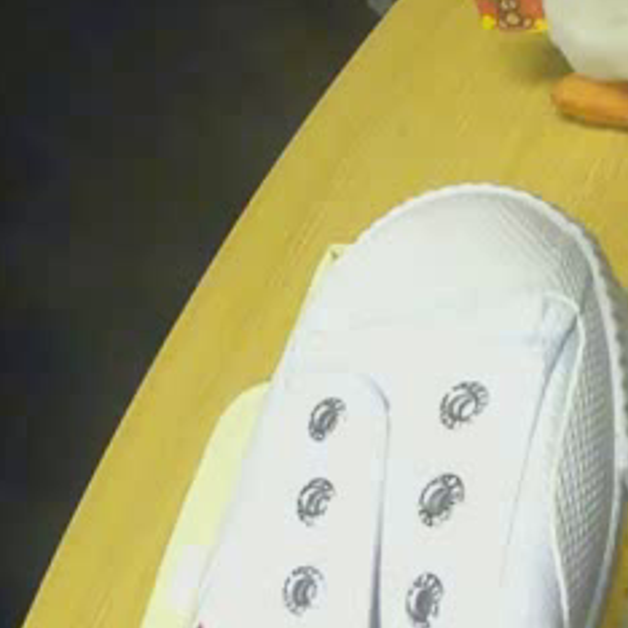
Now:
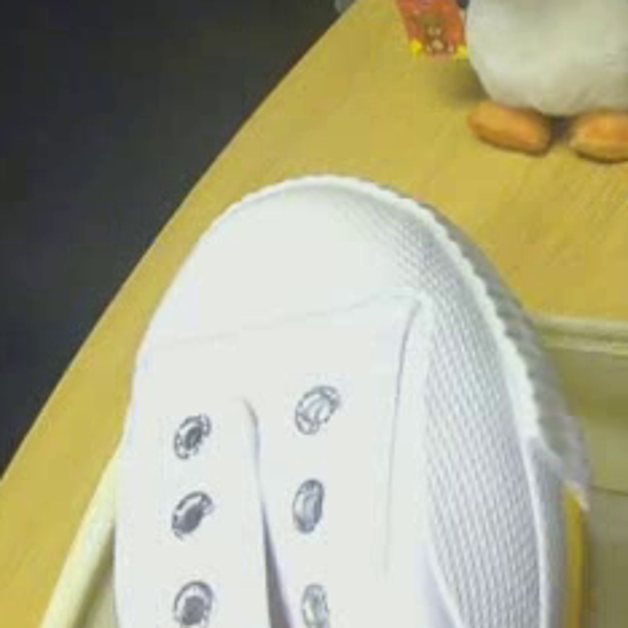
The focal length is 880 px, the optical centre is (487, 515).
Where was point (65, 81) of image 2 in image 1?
[104, 98]
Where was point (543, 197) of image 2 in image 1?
out of view
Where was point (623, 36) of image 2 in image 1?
out of view
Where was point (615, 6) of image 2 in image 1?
out of view
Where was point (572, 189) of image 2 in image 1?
out of view
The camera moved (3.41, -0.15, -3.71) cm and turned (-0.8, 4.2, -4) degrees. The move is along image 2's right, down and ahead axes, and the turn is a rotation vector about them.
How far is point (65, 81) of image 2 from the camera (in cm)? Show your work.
Same point in image 1: (104, 98)
Lens distortion: too large to triangulate
Depth by eye: about 71.7 cm
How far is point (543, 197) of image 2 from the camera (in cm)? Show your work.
Same point in image 1: out of view, so can't triangulate
Depth by eye: about 45.1 cm
